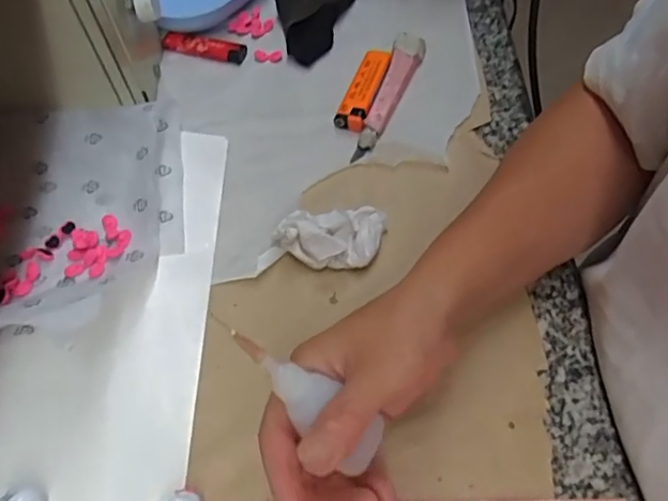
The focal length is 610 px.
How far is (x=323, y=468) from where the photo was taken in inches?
10.19

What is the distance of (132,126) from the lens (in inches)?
17.44

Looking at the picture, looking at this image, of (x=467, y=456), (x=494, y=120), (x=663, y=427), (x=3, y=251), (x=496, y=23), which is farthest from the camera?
(x=496, y=23)

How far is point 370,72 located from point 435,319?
25.4 centimetres

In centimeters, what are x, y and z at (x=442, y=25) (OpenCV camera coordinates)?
(9.5, -19.7, 53.4)

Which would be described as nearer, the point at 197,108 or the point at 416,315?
the point at 416,315

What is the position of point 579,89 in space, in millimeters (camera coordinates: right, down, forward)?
(156, -102, 388)

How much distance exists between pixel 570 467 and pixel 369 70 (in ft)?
1.058

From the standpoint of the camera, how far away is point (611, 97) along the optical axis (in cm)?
36.0

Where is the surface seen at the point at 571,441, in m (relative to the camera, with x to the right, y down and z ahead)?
(0.133, 0.107, 0.344)

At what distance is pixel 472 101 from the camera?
480 mm

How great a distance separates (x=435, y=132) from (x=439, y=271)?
0.540 ft

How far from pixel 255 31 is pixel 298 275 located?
0.256 metres

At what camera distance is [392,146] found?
1.514 ft

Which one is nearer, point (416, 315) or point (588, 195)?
point (416, 315)

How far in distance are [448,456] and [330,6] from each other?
1.249 ft

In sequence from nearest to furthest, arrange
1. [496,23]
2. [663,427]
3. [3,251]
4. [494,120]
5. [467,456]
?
[663,427]
[467,456]
[3,251]
[494,120]
[496,23]

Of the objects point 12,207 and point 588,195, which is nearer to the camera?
point 588,195

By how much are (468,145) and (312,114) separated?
12.5cm

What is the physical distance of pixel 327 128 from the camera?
1.573ft

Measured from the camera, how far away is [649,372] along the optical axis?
31.4 centimetres

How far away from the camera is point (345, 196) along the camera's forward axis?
0.439 meters

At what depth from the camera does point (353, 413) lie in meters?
0.275
